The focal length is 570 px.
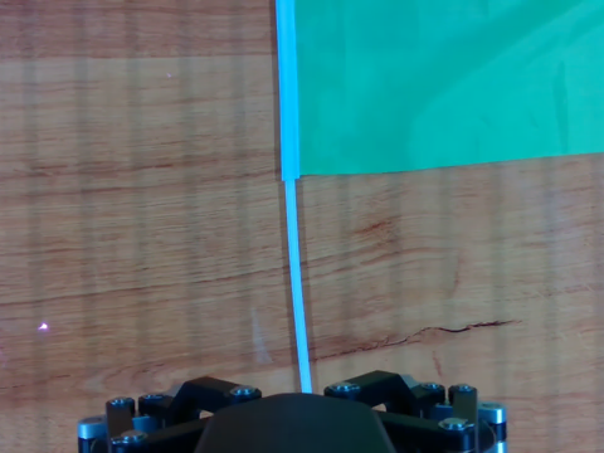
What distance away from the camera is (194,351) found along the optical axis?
0.444 metres

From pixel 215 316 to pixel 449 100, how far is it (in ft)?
0.819

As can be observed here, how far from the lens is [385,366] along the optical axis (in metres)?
0.448

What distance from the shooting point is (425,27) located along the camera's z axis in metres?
0.446

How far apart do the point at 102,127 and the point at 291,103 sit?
0.484 feet

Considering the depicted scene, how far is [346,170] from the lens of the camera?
0.446 meters

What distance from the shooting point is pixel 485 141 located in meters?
0.449

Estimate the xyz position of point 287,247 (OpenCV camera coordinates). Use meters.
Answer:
(-0.011, 0.016, 0.446)

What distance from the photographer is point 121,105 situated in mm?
441

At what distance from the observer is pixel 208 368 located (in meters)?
0.445

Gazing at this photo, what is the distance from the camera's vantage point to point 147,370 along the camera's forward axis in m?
0.443

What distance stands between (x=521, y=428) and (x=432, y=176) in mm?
211

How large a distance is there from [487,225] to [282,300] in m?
0.172

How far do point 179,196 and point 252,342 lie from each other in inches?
5.04

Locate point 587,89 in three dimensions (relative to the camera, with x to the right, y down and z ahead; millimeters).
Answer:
(223, -107, 450)

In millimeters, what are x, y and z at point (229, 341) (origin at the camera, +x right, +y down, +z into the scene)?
(-57, 91, 445)

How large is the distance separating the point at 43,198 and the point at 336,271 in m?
0.235

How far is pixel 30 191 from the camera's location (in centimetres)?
44.0
